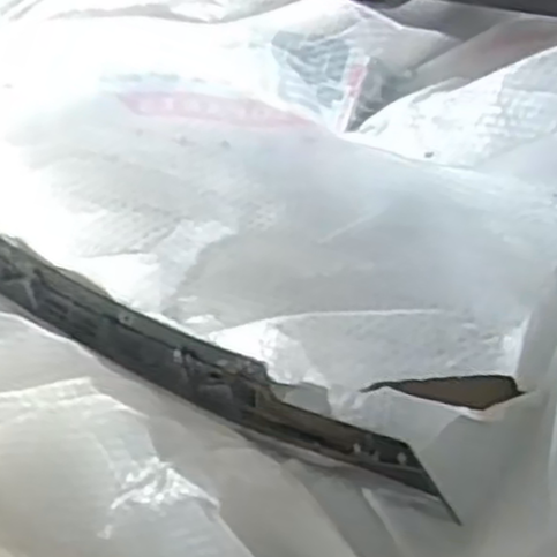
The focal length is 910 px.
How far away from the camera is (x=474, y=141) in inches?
33.59

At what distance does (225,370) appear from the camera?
816mm

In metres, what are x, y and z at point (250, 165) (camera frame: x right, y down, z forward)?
(-0.029, -0.117, 0.945)

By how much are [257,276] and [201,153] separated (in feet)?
0.54

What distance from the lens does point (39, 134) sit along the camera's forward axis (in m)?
0.94

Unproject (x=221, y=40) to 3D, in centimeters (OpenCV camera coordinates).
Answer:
(-6.1, -25.7, 98.4)

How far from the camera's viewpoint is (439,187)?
92.6 cm

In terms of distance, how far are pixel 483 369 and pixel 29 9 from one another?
56.7cm

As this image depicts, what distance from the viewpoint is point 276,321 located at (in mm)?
810

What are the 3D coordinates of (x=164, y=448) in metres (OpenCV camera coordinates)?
(-0.094, 0.139, 0.745)

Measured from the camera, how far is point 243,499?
2.422 feet

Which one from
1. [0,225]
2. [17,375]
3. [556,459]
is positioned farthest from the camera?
[0,225]

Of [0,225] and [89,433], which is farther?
[0,225]

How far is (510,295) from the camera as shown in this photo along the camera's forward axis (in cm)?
85.2

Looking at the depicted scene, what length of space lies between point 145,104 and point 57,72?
0.10 m

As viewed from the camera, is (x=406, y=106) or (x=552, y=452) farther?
(x=406, y=106)

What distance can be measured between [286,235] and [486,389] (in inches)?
9.46

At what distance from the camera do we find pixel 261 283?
2.771 ft

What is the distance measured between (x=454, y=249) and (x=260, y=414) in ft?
0.82

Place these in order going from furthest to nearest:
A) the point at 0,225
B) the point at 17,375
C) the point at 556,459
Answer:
the point at 0,225 → the point at 17,375 → the point at 556,459

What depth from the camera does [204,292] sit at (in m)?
0.85

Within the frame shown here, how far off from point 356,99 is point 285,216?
0.14 m

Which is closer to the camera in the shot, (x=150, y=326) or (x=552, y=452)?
(x=552, y=452)
